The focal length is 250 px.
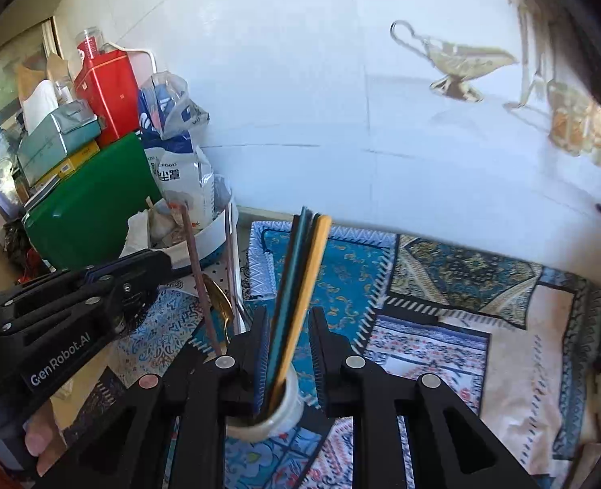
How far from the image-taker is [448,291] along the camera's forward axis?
314 millimetres

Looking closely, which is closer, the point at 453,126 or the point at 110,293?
the point at 110,293

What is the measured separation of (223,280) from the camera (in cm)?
38.1

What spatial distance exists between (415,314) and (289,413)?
0.707 ft

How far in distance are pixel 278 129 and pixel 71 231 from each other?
0.39 meters

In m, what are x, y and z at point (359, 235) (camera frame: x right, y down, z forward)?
(0.084, -0.013, 0.352)

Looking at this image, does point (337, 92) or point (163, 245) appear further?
point (163, 245)

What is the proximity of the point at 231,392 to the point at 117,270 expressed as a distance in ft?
0.31

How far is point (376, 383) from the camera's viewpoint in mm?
65

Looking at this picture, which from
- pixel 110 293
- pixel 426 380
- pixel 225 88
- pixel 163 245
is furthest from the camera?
pixel 163 245

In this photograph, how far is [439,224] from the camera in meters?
0.29

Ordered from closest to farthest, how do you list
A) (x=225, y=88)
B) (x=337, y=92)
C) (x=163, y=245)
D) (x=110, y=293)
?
(x=110, y=293), (x=337, y=92), (x=225, y=88), (x=163, y=245)

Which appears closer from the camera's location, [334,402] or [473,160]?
[334,402]

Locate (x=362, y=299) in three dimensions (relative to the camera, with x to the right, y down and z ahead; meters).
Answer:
(0.087, 0.075, 0.331)

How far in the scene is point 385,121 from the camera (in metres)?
0.24

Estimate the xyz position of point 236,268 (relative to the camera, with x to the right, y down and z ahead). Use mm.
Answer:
(-54, 20, 205)

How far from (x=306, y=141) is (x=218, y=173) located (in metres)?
0.19

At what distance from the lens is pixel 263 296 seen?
0.36m

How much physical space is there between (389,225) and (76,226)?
520 millimetres

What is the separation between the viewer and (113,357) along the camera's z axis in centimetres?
29.8

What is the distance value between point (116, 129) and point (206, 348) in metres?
0.43

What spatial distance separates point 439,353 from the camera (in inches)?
9.98

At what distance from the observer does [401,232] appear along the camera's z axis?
33.6 centimetres
